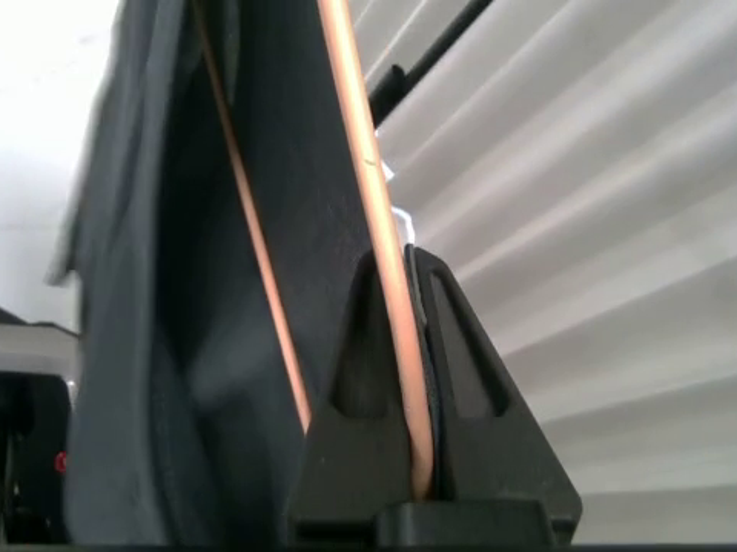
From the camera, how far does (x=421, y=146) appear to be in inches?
61.77

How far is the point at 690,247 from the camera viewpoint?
40.30 inches

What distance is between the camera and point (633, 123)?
1.091 metres

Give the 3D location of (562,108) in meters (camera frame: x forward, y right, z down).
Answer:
(1.222, 0.476, -0.414)

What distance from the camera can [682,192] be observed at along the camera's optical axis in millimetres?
1026

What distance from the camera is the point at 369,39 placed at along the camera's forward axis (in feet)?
5.515

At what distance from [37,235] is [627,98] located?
4.377ft

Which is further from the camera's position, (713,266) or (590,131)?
(590,131)

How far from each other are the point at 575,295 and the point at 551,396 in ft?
0.904

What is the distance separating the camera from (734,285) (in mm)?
965

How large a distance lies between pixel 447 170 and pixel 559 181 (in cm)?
38.9

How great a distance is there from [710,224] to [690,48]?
13.97 inches

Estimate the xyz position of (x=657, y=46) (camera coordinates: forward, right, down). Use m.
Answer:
(1.037, 0.604, -0.480)

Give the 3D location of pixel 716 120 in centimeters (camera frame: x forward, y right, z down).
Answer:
(96.5, 67.5, -30.3)

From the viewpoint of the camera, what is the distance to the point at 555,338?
4.154ft

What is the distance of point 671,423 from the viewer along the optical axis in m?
1.060

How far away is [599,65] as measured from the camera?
3.743 feet

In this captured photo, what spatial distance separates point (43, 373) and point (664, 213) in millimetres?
1210

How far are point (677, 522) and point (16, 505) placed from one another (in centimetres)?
124.3
